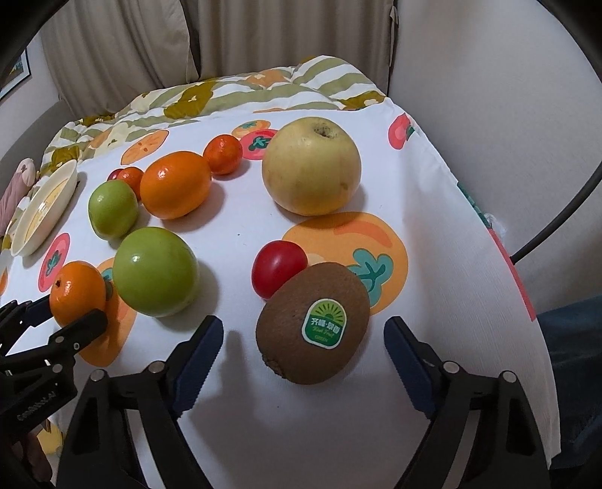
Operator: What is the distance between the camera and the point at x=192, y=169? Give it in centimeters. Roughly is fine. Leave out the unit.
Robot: 15
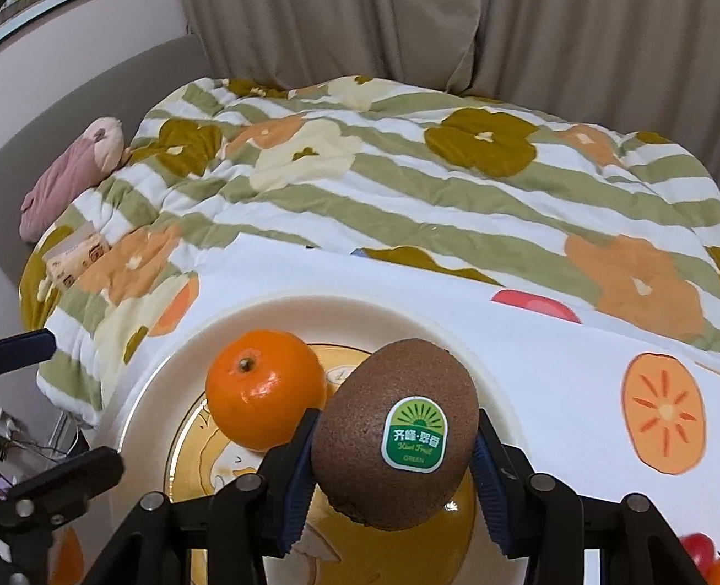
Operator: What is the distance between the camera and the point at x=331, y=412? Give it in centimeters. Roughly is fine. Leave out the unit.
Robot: 9
